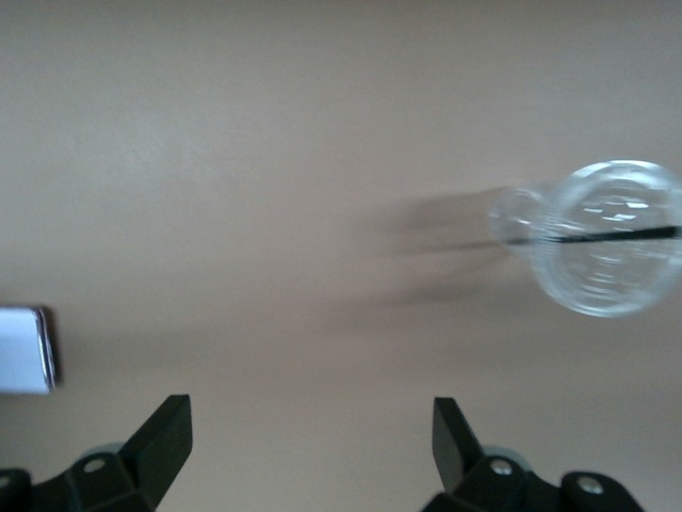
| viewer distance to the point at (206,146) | 37.8 centimetres |
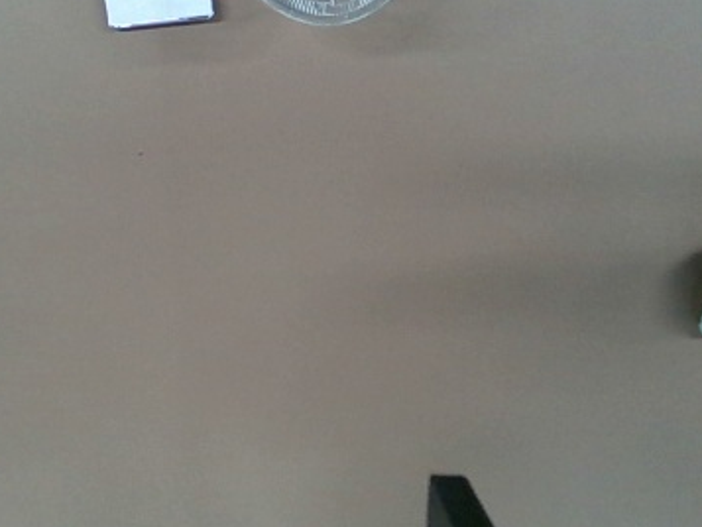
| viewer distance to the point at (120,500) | 64.4 centimetres |
